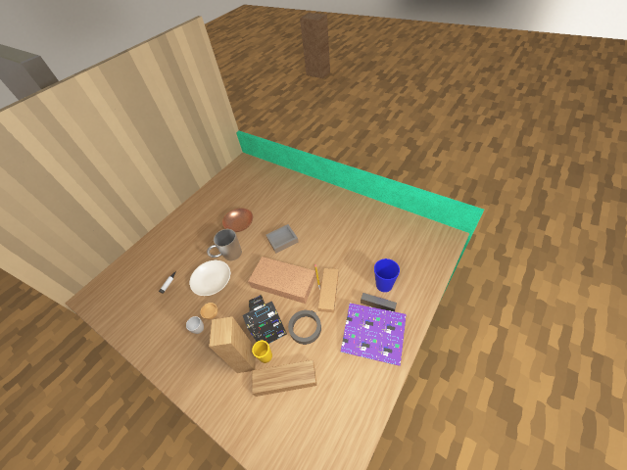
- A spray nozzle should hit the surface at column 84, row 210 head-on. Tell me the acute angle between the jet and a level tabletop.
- 0°
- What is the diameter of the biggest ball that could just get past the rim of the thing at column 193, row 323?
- 4 centimeters
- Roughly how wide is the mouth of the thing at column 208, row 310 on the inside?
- 5 centimeters
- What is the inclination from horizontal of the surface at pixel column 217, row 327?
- 0°
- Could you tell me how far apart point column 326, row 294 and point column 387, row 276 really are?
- 21 centimeters
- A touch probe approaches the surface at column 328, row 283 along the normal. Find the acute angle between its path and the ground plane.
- 90°
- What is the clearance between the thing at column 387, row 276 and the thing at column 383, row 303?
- 3 centimeters
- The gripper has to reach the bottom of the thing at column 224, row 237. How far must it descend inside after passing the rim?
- 9 centimeters
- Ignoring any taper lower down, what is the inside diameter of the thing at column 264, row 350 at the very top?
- 4 centimeters
